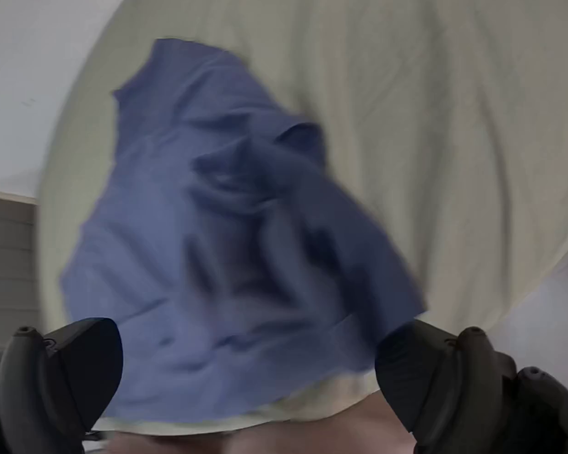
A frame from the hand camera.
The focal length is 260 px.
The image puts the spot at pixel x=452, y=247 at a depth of 13.2 cm.
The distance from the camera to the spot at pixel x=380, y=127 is 15.5 cm.
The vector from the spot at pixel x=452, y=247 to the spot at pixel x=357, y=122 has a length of 10.0 cm.
